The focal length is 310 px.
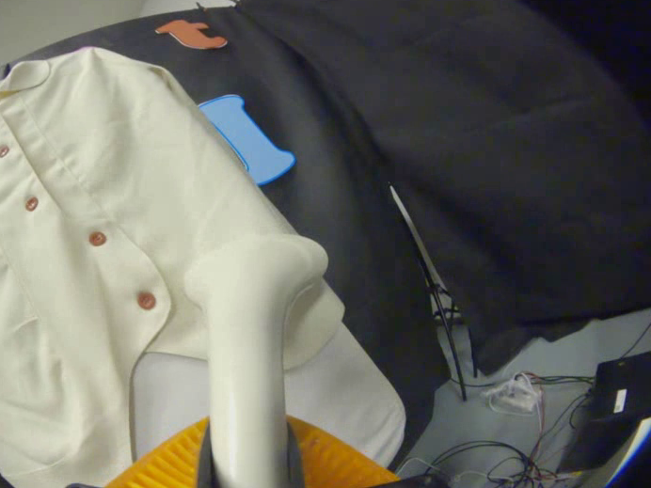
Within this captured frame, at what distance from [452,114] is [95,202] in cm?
83.9

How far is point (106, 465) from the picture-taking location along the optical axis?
5.00 inches

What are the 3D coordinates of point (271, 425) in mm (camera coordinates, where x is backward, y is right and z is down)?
(-98, -17, 79)

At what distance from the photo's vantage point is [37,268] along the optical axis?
160mm

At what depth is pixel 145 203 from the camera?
225 millimetres

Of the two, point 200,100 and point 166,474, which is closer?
point 166,474

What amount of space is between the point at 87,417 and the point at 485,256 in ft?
3.265

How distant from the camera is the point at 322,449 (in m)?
0.094

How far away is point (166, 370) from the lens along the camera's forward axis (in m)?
0.187

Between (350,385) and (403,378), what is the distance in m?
0.773

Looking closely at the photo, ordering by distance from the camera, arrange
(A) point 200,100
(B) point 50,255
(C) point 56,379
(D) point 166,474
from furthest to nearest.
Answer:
1. (A) point 200,100
2. (B) point 50,255
3. (C) point 56,379
4. (D) point 166,474

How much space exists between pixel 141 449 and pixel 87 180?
0.268 metres

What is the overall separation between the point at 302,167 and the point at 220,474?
28.87 inches

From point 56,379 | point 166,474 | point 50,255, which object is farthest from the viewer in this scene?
point 50,255

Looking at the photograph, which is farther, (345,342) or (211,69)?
(211,69)

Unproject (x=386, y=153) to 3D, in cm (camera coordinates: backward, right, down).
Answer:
(-87.2, 18.9, -30.7)

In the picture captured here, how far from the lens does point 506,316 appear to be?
0.907 meters

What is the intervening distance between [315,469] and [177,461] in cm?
5.2

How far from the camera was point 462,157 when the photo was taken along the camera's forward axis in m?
0.761

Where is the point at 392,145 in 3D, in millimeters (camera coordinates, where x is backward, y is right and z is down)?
(-848, 207, -331)

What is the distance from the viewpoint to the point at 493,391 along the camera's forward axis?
1001 mm

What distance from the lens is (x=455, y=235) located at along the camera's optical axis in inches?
35.29
